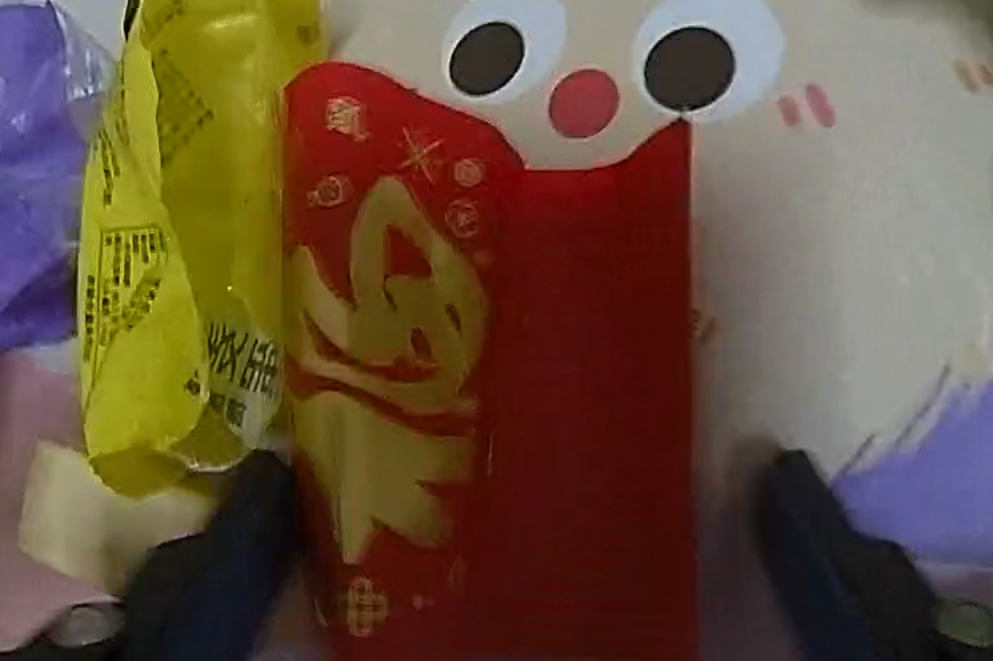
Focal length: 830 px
**Does a band rising from the image's bottom edge touch the yellow packet seen at (177, 221) before it touches the red envelope seen at (488, 323)?
[1] no [2] yes**
[1] no

**Which way should the camera pan to push the yellow packet seen at (177, 221) further from the centre of the view, right or left?
[1] left [2] right**
[2] right

**If someone meant to list the red envelope seen at (488, 323) and the yellow packet seen at (177, 221) from left to right but mistakenly went right to left, which would they name first, the yellow packet seen at (177, 221) or the red envelope seen at (488, 323)?
[1] the yellow packet [2] the red envelope**
[2] the red envelope

